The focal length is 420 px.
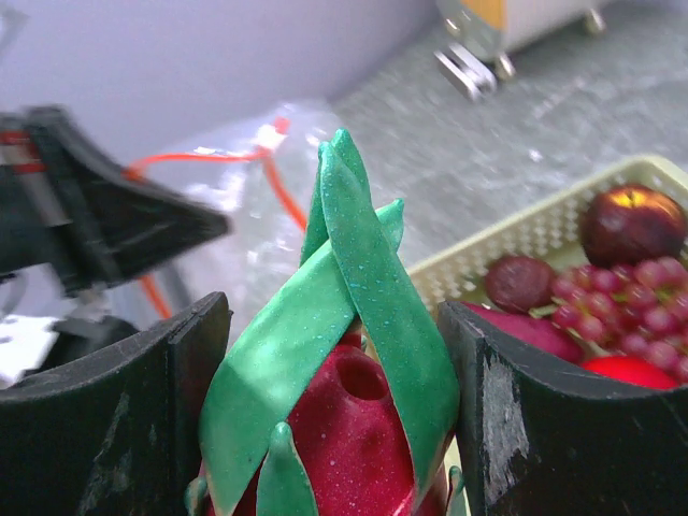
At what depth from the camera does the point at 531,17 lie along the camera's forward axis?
1.560 feet

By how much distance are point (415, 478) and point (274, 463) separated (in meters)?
0.033

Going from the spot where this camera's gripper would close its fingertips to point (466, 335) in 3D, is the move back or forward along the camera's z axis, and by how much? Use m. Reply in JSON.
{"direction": "back", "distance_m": 0.036}

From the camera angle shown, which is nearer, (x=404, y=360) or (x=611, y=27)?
(x=404, y=360)

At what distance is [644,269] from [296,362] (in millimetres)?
304

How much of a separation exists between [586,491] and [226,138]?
66.5 centimetres

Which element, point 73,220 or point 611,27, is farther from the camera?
point 611,27

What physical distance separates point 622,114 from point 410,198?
9.96 inches

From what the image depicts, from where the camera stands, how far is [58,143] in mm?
208

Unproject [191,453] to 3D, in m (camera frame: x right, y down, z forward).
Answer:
(-0.042, 0.052, 0.109)

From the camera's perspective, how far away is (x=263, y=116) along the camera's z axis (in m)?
0.660

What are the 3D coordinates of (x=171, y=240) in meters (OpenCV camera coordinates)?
(-0.115, -0.009, 0.267)

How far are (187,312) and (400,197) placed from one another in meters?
0.422

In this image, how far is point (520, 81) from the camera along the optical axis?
1.815 ft

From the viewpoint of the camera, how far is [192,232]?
274mm

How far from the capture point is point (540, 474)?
7.1 centimetres

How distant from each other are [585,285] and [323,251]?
281 millimetres

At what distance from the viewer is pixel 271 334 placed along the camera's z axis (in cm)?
10.2

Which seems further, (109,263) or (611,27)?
(611,27)

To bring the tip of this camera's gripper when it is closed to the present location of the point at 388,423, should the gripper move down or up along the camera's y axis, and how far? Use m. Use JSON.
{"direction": "down", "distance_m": 0.024}

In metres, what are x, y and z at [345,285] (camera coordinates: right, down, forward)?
(-0.002, 0.008, 0.107)

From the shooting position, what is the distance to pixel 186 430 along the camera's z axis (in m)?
0.106

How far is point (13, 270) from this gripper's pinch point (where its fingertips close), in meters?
0.191

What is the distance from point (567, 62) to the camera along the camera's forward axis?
1.773 feet

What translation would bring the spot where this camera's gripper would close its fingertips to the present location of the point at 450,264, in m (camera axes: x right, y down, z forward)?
(0.088, -0.008, 0.216)

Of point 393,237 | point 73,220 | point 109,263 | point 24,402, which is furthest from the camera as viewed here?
point 109,263

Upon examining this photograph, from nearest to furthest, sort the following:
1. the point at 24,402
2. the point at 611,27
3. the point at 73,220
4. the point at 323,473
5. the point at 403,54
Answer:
the point at 24,402 < the point at 323,473 < the point at 73,220 < the point at 611,27 < the point at 403,54
